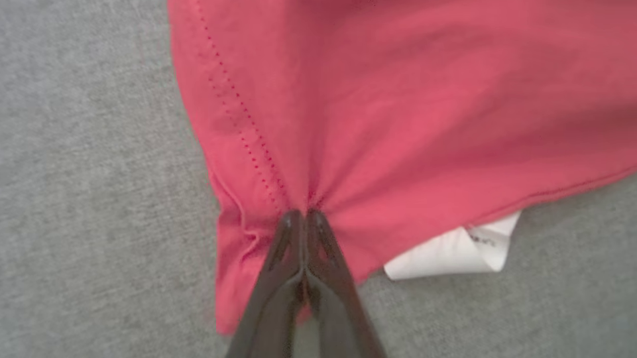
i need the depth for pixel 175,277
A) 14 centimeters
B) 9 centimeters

B

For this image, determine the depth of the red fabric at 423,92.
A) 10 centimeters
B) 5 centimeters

A

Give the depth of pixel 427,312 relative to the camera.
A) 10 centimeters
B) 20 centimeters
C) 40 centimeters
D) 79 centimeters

A

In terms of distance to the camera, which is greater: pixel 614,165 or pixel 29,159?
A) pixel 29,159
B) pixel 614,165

B

